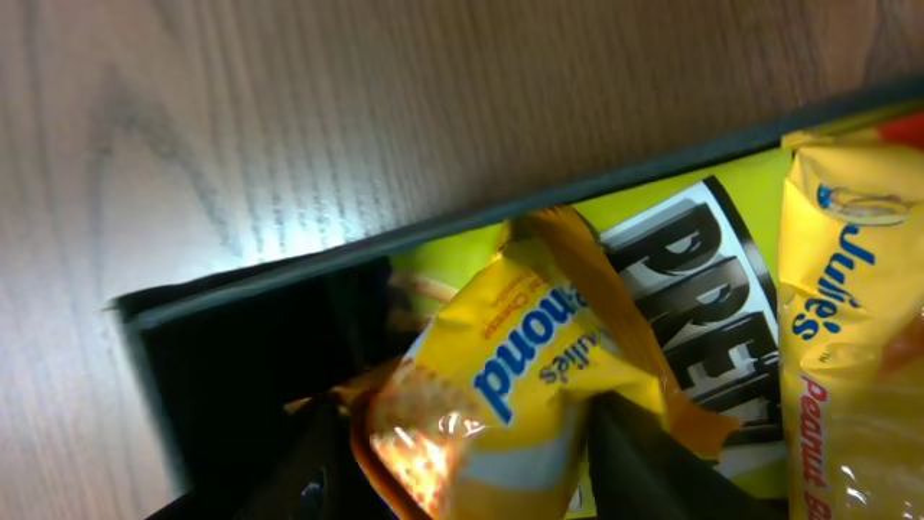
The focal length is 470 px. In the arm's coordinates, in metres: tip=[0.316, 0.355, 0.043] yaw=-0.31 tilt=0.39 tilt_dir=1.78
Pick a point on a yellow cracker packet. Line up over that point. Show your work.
Yellow cracker packet: pixel (491, 367)
Where the gripper would land: (456, 429)
Gap right in the picture ~ 0.008 m
Gap up in the picture ~ 0.016 m
Picture right, in the arm's axes = (cos(yaw), sin(yaw)) = (cos(-0.31), sin(-0.31)) = (0.952, -0.305)
Picture up, in the arm's axes = (-sin(yaw), cos(yaw)) = (0.305, 0.952)
Move = gap right * picture right + gap up * picture up = 0.008 * (0.952, -0.305) + 0.016 * (0.305, 0.952) = (0.012, 0.013) m
New position = tip + move = (0.316, 0.355) + (0.012, 0.013) = (0.328, 0.368) m
Distance to move = sqrt(0.012**2 + 0.013**2) = 0.018 m
Lined up already (within 0.02 m)? 0.018 < 0.02, so yes
